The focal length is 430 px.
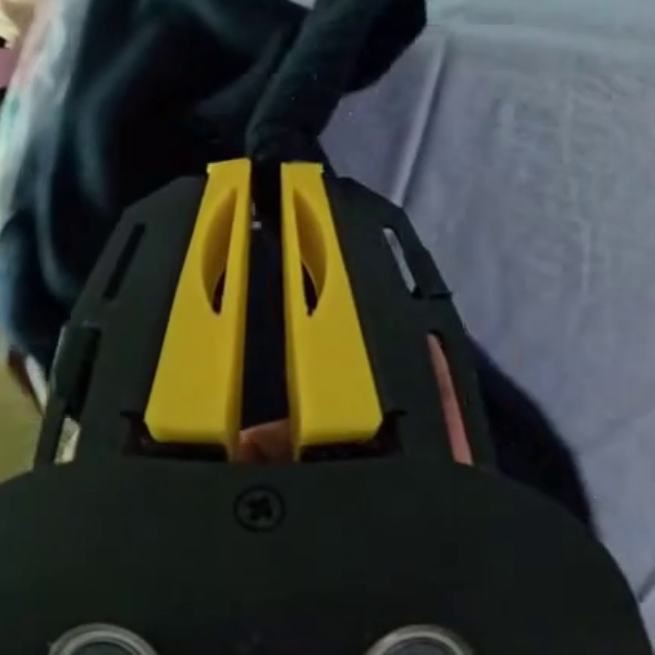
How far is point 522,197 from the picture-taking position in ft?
0.95

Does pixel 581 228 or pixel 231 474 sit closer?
pixel 231 474

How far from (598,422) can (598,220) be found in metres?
0.14

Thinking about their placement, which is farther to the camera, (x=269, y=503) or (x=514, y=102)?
(x=514, y=102)

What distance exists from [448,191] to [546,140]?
86 millimetres

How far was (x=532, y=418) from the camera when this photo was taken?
0.970 ft

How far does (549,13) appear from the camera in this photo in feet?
0.86

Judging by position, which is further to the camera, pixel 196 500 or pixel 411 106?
pixel 411 106

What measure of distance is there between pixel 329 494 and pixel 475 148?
0.31 meters

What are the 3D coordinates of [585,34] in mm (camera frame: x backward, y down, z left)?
(-256, -212, -220)

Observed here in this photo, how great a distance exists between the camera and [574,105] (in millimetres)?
268

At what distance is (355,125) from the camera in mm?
328

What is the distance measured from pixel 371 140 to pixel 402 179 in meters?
0.04

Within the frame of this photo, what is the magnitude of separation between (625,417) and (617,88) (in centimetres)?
24.2

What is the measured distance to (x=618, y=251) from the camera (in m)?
0.27

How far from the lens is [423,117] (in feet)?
1.01

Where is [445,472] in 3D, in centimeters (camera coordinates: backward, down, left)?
(-6.0, 2.1, -1.7)

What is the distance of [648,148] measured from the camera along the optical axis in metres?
0.25

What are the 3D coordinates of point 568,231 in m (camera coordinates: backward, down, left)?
(-0.281, -0.057, -0.175)

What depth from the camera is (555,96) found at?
272mm

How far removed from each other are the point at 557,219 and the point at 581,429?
153mm
